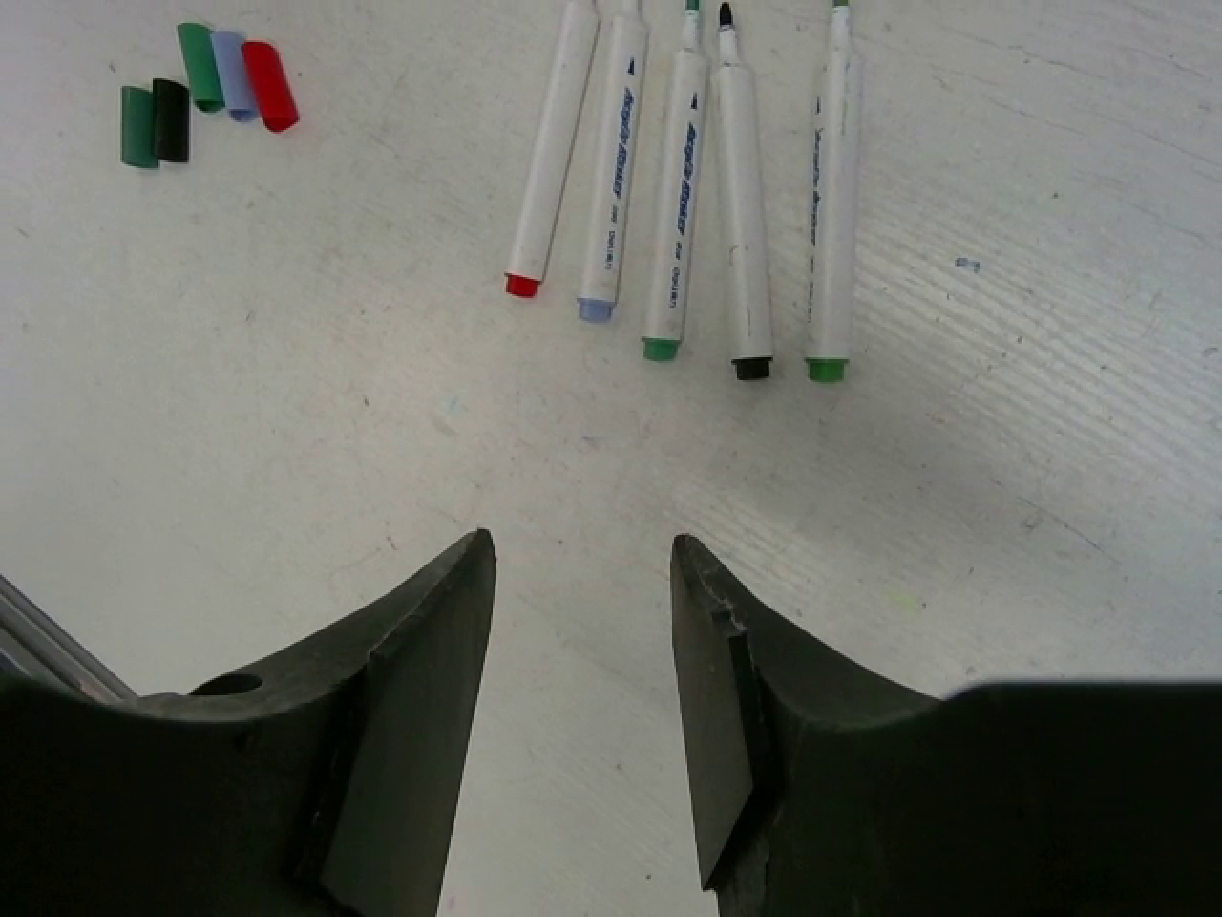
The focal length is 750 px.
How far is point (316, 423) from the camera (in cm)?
30.5
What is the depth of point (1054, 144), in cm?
20.2
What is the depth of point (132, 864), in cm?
4.4
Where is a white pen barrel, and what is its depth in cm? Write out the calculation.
Location: (690, 85)
Endpoints: (660, 358), (692, 52)
Apparent size = √((692 - 660)² + (358 - 52)²) = 308 px
True size ≈ 9.2 cm
Distance = focal length × true size / apparent size = 750 × 9.2 / 308 = 22.4 cm
